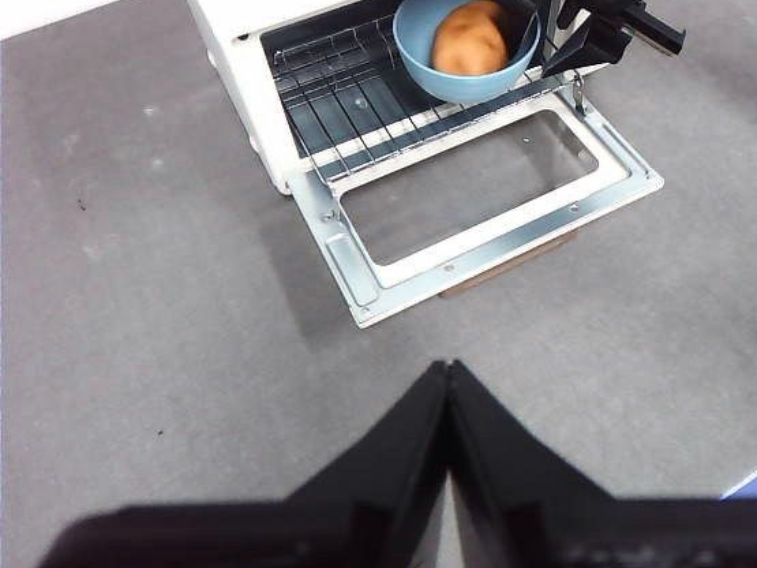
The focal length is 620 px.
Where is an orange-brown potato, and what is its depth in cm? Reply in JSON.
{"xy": [471, 38], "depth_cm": 50.6}
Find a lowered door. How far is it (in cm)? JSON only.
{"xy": [343, 235], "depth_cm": 50.9}
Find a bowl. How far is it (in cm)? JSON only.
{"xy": [450, 81], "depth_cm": 49.8}
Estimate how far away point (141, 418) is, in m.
0.477
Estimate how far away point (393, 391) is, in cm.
48.8
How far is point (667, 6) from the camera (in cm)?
71.5
